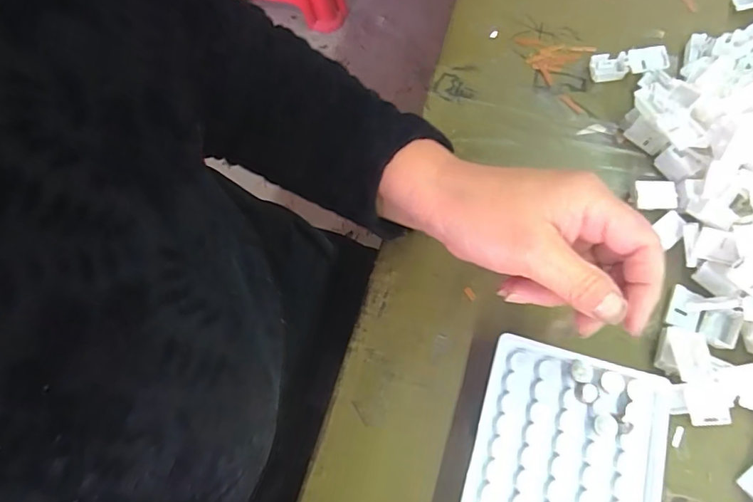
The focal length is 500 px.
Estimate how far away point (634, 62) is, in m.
0.386
